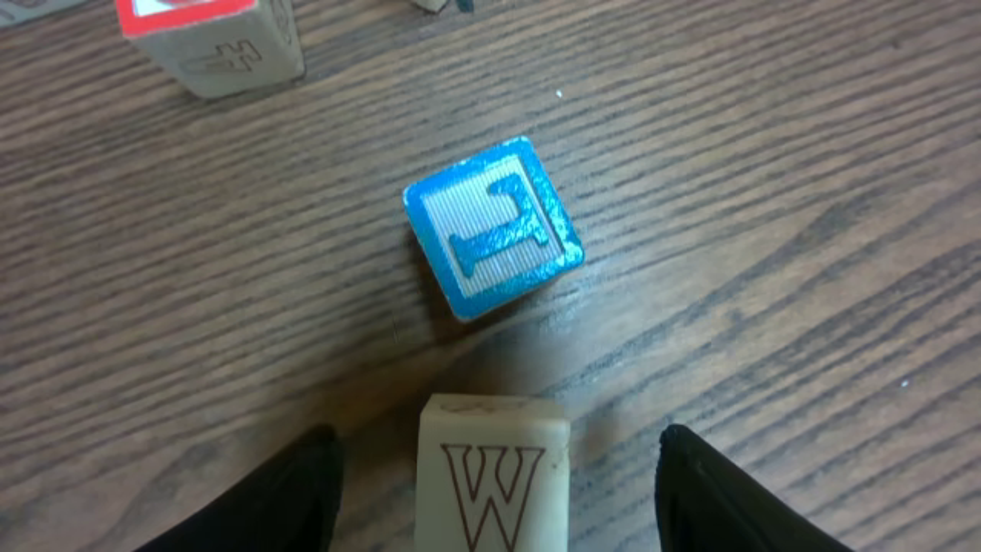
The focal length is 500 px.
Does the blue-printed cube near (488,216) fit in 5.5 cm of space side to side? Yes
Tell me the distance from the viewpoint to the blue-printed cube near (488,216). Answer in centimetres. ~10.1 cm
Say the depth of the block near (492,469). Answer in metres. ~0.095 m
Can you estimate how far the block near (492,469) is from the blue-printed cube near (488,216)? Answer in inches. ~1.9 in
